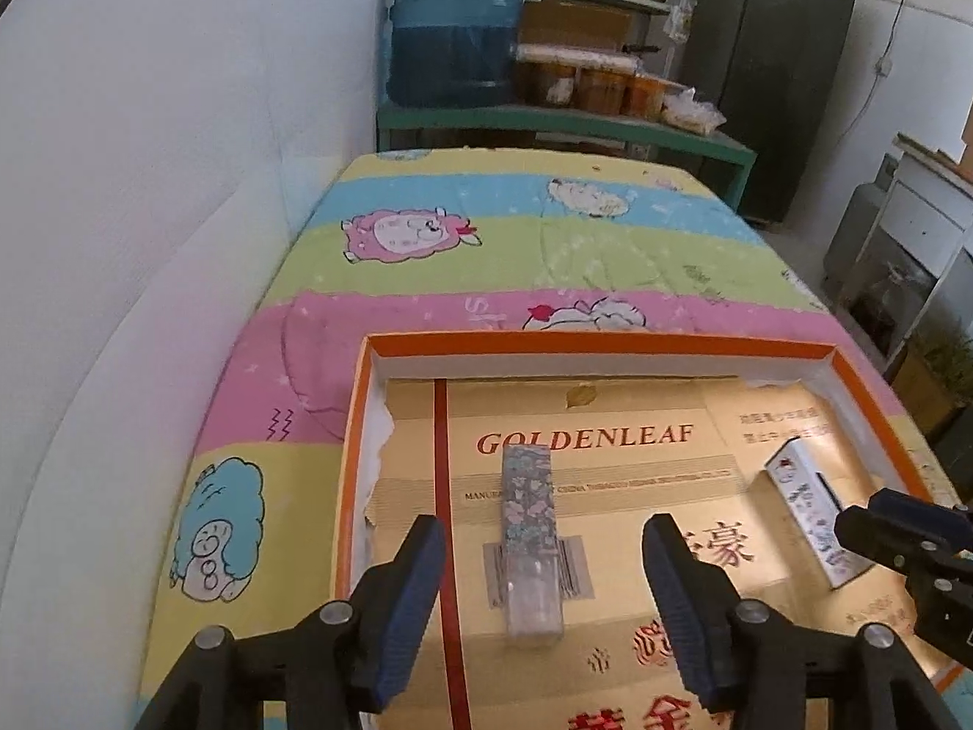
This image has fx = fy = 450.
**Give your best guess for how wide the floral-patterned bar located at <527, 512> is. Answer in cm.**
2.1 centimetres

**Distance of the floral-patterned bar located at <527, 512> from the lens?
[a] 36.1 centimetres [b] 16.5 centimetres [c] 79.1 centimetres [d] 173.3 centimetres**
b

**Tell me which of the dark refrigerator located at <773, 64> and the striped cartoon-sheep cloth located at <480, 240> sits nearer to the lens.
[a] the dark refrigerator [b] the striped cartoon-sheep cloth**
b

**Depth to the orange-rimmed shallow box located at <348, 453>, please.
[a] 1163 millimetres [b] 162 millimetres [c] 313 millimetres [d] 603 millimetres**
b

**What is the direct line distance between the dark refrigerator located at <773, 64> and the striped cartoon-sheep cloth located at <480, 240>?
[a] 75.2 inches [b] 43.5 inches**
a

